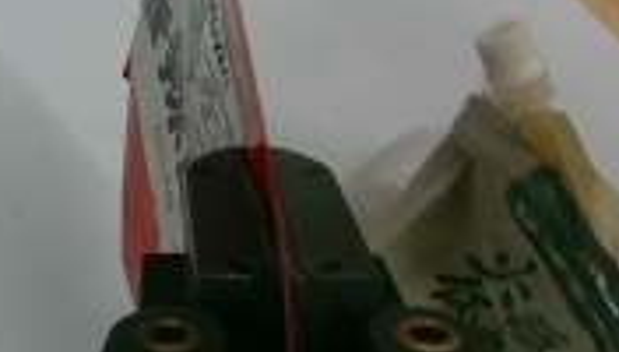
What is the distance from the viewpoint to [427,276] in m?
0.31

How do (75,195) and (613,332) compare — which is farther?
(75,195)

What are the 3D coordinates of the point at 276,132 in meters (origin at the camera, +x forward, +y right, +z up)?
(0.403, -0.019, 0.023)

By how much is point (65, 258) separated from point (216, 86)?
0.26m

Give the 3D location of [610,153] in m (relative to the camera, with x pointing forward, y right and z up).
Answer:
(0.445, 0.160, 0.013)

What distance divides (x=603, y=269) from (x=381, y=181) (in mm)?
175

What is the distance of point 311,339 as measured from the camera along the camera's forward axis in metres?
0.08

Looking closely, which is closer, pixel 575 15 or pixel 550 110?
pixel 550 110

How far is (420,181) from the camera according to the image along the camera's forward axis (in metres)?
0.30

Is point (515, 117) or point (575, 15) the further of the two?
point (575, 15)

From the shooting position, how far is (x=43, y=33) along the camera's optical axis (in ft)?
1.28

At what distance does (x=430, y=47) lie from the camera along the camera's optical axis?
0.44 m

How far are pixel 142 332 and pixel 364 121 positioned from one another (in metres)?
0.35

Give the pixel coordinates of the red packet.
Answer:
(188, 72)

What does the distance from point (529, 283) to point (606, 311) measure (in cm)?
3.7

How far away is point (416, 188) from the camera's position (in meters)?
0.30

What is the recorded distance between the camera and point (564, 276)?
264mm

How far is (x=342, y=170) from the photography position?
40.4 centimetres
